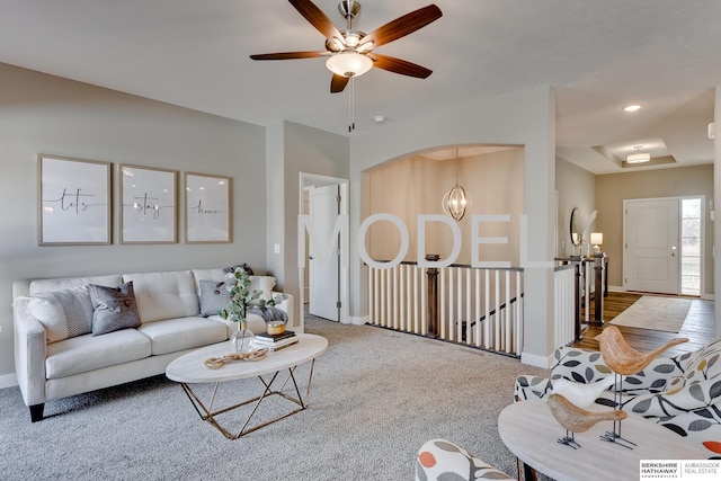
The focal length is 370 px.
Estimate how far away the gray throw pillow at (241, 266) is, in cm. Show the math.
Edge pixels: (222, 269), (253, 271)
Actual size ≈ 36.8 cm
Apparent size = √((253 - 222)² + (271 - 269)²) = 31 px
Distance from the camera = focal length · actual size / apparent size = 370 · 36.8 / 31 = 439.2 cm
